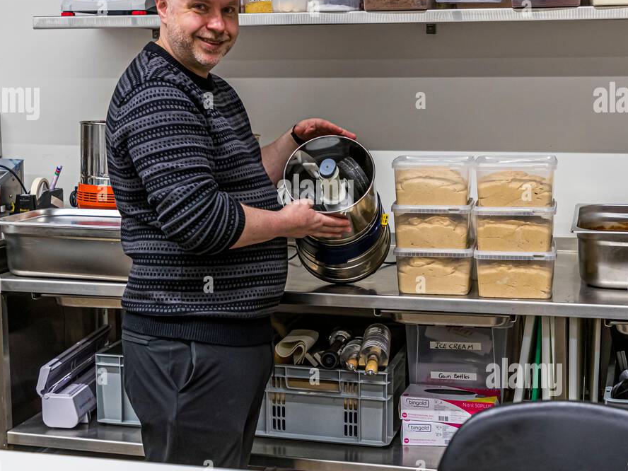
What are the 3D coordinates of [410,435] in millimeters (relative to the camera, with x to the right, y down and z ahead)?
(283, 587, 2619)

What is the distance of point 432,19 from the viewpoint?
2614mm

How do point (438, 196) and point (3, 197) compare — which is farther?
point (3, 197)

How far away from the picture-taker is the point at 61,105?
345 centimetres

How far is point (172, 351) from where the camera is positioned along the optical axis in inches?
83.2

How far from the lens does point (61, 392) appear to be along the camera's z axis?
285cm

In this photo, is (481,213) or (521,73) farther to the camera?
(521,73)

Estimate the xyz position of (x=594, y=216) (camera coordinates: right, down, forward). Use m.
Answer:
(0.88, -0.06, 2.79)

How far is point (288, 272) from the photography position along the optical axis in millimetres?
2687

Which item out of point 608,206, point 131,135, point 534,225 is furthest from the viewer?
point 608,206

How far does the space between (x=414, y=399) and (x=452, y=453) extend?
122cm

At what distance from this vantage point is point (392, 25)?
3090mm

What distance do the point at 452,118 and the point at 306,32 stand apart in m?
0.60

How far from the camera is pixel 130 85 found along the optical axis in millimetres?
2050

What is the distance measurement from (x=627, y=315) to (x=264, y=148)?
43.6 inches

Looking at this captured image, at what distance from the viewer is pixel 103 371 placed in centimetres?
288

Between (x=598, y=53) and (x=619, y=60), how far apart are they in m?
0.07

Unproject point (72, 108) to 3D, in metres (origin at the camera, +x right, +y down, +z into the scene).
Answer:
(-0.93, -0.49, 3.44)

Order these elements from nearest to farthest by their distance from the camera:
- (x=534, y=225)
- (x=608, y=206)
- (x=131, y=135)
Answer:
(x=131, y=135) < (x=534, y=225) < (x=608, y=206)

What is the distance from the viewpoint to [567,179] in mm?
3003

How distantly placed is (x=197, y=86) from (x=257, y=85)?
1.14 m

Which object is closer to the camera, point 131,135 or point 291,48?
point 131,135

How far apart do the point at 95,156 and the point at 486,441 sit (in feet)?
6.66
